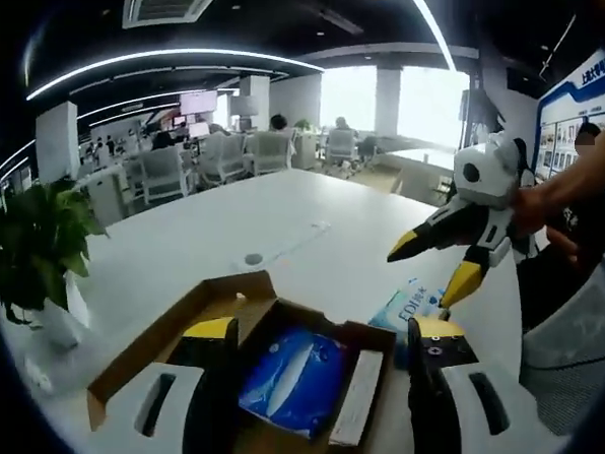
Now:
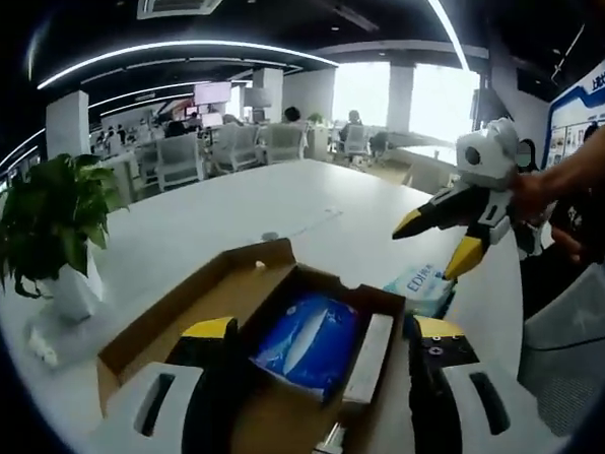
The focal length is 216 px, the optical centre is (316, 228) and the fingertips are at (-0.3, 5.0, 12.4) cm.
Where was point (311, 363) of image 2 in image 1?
[295, 403]
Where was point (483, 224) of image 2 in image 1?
[482, 247]
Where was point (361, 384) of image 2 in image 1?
[349, 426]
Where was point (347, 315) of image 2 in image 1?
[334, 350]
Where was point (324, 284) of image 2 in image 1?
[307, 320]
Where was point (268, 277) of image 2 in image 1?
[249, 311]
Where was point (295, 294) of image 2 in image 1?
[278, 329]
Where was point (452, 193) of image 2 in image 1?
[449, 212]
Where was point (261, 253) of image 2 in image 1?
[241, 285]
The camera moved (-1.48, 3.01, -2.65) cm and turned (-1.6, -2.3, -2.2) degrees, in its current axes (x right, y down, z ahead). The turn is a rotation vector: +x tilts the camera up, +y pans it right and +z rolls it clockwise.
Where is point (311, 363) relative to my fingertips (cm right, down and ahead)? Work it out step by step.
Same point in image 1: (295, 403)
Lens distortion: too large to triangulate
Estimated depth ~ 19.2 cm
Right of the camera ~ -0.6 cm
Down from the camera ~ 13.9 cm
From the fingertips = (right, down, depth) - fingertips = (-0.6, 13.9, 19.2) - (-0.3, 5.0, 12.4) = (-0.3, 8.9, 6.8) cm
If I closed now, would that point be between the fingertips? no
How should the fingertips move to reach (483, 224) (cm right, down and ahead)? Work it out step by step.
Same point in image 1: (482, 247)
Lens distortion: too large to triangulate
Estimated depth ~ 16.5 cm
Right of the camera ~ 16.4 cm
Down from the camera ~ -0.4 cm
From the fingertips = (right, down, depth) - fingertips = (16.4, -0.4, 16.5) - (-0.3, 5.0, 12.4) = (16.7, -5.4, 4.1) cm
If I closed now, would that point be between the fingertips? no
